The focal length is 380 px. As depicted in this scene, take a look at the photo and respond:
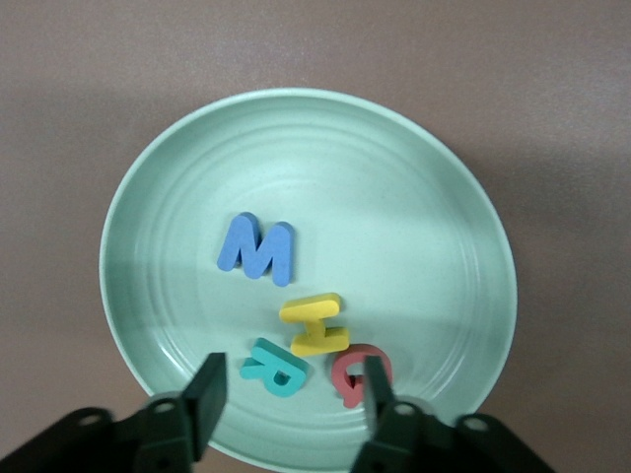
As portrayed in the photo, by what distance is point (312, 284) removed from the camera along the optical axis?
0.658 ft

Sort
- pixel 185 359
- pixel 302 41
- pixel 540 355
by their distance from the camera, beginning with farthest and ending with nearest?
pixel 185 359, pixel 540 355, pixel 302 41

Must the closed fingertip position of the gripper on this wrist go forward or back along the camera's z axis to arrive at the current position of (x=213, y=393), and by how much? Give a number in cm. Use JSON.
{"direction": "back", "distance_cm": 2.5}

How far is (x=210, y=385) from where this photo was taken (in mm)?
136

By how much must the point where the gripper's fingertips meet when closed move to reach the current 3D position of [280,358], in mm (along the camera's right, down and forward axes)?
(-10, 2, 44)

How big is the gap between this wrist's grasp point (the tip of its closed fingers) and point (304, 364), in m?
0.049

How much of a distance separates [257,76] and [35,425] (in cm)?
28.1

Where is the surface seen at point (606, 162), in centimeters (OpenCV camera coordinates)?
(12.8, -3.5, 16.9)

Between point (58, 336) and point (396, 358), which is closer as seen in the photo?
point (396, 358)

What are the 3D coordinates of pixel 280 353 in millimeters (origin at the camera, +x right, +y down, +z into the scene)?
(-21, 62, 211)

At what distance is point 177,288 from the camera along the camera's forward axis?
0.689ft

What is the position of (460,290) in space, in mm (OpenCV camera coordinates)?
(69, 24, 185)

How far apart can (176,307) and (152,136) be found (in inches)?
3.66

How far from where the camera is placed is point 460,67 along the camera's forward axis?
16.6 cm

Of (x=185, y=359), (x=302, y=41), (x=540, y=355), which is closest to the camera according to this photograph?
(x=302, y=41)

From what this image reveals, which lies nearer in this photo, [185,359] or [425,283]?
[425,283]

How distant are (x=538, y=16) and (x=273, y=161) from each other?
0.420 ft

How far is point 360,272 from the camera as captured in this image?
195 mm

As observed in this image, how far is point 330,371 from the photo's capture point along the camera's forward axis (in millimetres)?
213

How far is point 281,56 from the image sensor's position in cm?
17.4

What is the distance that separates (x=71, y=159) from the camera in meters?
0.203

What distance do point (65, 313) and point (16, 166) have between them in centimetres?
9.0

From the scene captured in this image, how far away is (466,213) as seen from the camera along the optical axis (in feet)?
0.541

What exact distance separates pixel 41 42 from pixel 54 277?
0.128 m

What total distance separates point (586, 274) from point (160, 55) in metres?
0.231

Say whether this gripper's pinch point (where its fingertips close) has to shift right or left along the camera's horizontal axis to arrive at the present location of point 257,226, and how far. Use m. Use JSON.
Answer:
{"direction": "left", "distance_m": 0.020}
